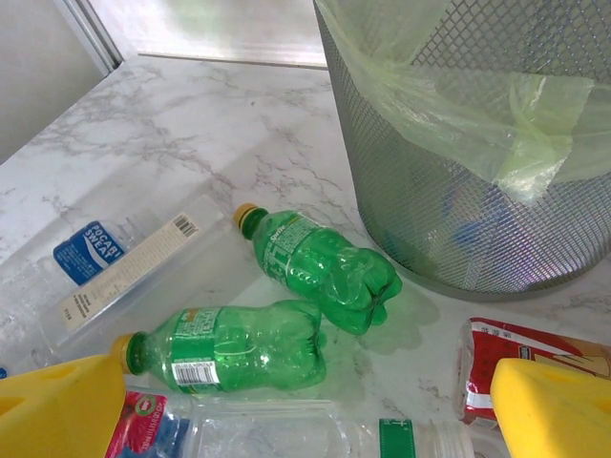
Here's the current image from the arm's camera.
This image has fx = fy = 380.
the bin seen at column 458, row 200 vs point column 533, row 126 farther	The bin seen at column 458, row 200
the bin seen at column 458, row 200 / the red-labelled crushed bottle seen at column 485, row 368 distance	96 mm
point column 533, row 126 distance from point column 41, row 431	168 mm
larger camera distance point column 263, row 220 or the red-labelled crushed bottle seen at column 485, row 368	Point column 263, row 220
